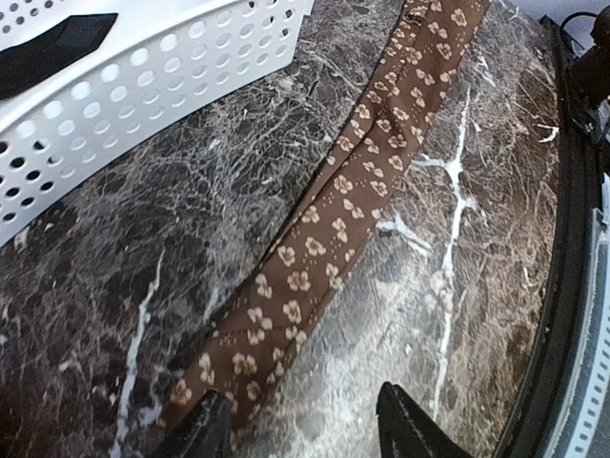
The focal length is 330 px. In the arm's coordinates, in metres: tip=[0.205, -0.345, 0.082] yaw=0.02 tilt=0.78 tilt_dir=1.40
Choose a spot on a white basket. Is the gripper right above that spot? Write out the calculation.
White basket: at (170, 57)
Where the gripper would land: (280, 382)
Offset right in the picture ≈ -0.061 m
Offset up in the picture ≈ 0.142 m
Picture right, in the arm's axes = (cos(yaw), sin(yaw)) = (cos(0.02), sin(0.02)) = (1.000, 0.020)
Picture up, in the arm's axes = (-sin(yaw), cos(yaw)) = (-0.020, 1.000)
Move = offset right · picture right + offset up · picture up = -0.061 · (1.000, 0.020) + 0.142 · (-0.020, 1.000) = (-0.064, 0.141) m
Target = tip + move = (0.205, -0.345) + (-0.064, 0.141) = (0.141, -0.204) m
Distance to move = √((-0.064)² + 0.141²) = 0.155 m
Lined up (within 0.02 m)? 0.155 ≥ 0.02, so no
